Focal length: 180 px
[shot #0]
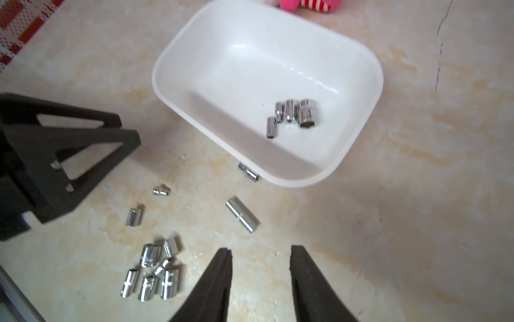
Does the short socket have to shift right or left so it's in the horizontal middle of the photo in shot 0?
Right
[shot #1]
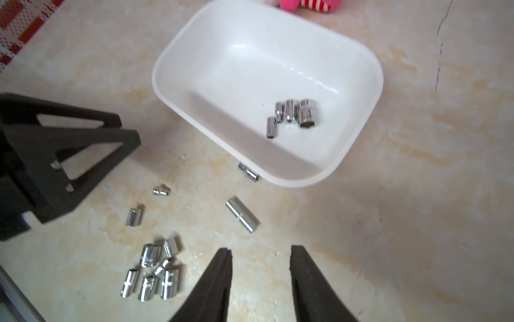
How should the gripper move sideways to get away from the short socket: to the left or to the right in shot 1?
Right
